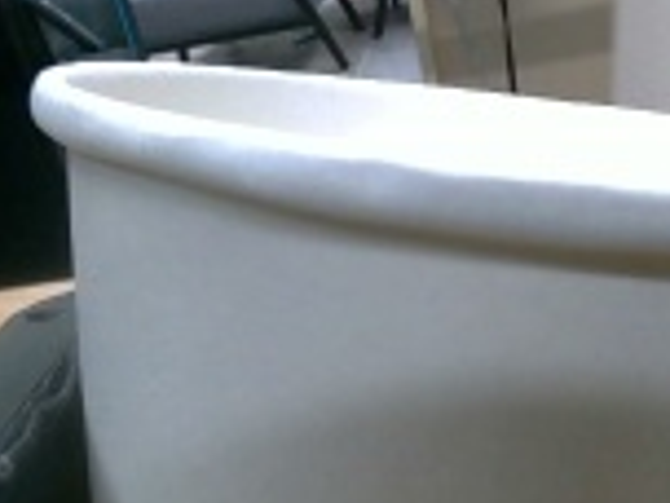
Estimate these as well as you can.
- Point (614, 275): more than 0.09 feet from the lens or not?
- yes
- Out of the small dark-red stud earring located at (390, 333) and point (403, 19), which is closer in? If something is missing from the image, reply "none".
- none
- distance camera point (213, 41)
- 10.8 feet
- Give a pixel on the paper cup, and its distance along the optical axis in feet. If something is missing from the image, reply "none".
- (469, 474), 0.2 feet
